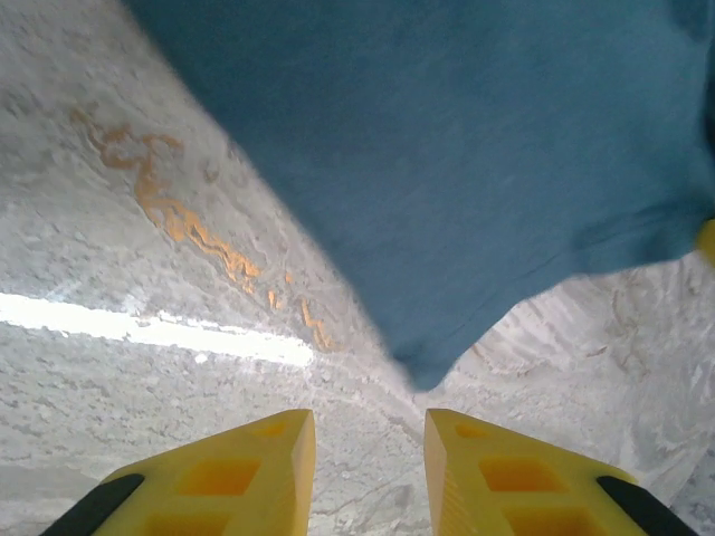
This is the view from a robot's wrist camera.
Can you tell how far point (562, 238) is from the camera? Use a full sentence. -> Point (562, 238) appears at a camera distance of 230 millimeters.
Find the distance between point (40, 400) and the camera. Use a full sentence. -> In camera coordinates, point (40, 400) has a depth of 132 millimeters.
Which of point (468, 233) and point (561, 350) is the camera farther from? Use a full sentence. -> Comparing point (561, 350) and point (468, 233), the more distant object is point (561, 350).
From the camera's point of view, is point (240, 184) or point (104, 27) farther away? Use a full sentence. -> Between point (104, 27) and point (240, 184), the one lying at greater depth is point (240, 184).
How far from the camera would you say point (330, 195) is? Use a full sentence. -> Looking through the camera, point (330, 195) is about 153 millimeters away.
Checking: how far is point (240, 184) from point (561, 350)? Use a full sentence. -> Point (561, 350) lies at a distance from point (240, 184) of about 237 millimeters.
